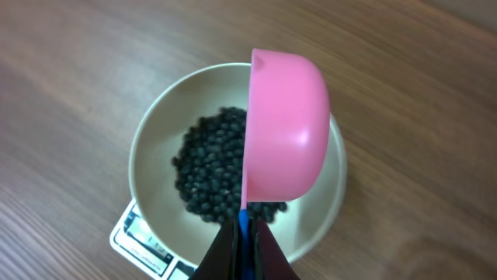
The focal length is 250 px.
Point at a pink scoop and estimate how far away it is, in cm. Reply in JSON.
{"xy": [287, 131], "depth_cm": 8.8}
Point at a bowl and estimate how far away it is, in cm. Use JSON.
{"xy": [213, 89], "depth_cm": 23.5}
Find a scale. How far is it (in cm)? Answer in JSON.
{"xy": [133, 240], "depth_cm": 26.7}
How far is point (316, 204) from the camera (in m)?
0.21
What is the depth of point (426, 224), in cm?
27.7
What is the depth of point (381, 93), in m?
0.31
